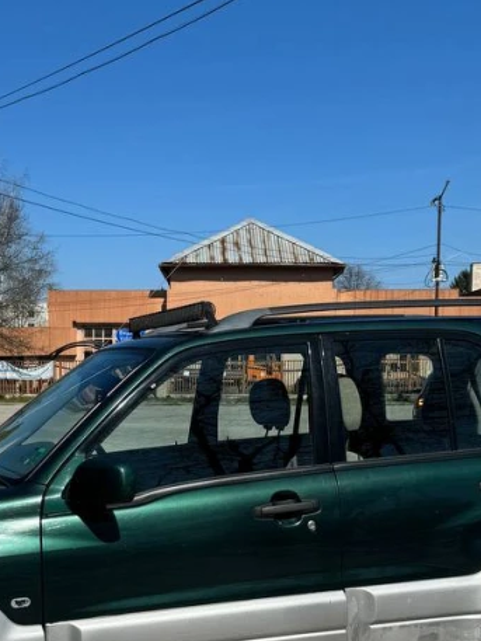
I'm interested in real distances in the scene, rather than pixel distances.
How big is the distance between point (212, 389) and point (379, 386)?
27.0 inches

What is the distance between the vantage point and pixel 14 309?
6272 centimetres

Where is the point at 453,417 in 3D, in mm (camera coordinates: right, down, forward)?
(868, 402, 4106)

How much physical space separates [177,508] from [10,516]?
1.93 ft

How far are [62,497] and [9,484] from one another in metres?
0.26

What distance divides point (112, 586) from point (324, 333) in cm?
136

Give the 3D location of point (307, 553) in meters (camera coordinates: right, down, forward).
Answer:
(0.25, 0.86, 3.63)

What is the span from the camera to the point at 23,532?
3.29m

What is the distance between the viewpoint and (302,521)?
11.9 feet

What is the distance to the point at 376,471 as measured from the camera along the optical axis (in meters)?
3.84

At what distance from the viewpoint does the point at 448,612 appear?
3801 millimetres

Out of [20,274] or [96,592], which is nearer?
[96,592]

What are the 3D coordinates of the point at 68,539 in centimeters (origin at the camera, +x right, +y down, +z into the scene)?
(-59, 75, 332)

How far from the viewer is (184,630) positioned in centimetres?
340

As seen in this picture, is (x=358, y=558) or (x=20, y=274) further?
(x=20, y=274)

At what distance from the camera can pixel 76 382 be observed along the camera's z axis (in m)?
4.19

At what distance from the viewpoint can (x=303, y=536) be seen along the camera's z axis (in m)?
3.62

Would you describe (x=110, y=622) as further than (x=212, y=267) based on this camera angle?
No

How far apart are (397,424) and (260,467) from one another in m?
0.64

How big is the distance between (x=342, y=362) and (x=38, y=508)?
136 centimetres

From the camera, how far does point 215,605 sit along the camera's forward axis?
11.4 feet
